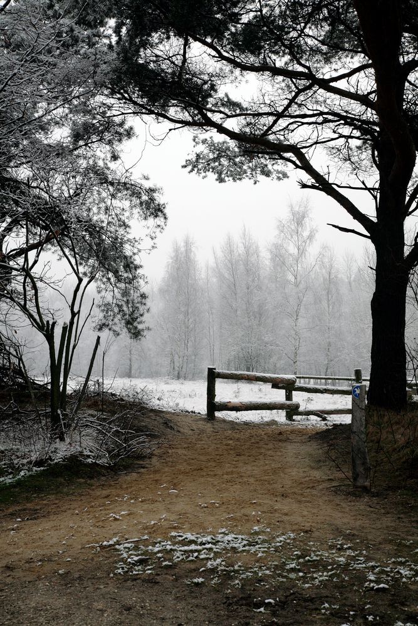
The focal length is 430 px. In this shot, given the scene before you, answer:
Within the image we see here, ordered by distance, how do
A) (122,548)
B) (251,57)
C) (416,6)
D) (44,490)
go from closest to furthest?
(122,548) < (44,490) < (416,6) < (251,57)

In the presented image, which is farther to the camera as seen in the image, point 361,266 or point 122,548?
point 361,266

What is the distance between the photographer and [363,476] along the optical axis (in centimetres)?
401

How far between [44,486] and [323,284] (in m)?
36.3

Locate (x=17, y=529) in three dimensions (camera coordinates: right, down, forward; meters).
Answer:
(-1.51, 1.71, 3.36)

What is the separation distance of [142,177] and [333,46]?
4.48 meters

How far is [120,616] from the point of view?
2.01 meters

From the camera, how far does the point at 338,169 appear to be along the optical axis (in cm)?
872

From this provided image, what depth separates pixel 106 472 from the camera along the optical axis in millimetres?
5012

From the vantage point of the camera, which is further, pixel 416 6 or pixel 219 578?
pixel 416 6

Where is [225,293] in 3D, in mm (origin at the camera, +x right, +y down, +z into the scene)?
(1262, -1480, 32969)

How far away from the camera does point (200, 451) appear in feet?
21.0

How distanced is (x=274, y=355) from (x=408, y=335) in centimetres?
1035

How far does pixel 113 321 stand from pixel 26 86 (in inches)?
195

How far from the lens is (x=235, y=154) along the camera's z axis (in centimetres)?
892

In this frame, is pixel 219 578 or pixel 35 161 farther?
pixel 35 161

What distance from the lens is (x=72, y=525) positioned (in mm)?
3379

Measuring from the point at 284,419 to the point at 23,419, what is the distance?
7.45m

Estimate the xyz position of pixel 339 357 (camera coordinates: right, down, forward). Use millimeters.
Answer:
(10250, 3457, 33312)

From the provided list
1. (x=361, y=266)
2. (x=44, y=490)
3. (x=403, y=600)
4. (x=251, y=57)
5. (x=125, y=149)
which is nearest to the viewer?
(x=403, y=600)

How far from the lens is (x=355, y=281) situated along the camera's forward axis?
130 feet

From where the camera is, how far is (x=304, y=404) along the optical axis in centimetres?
1490

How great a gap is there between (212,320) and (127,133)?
34683 millimetres
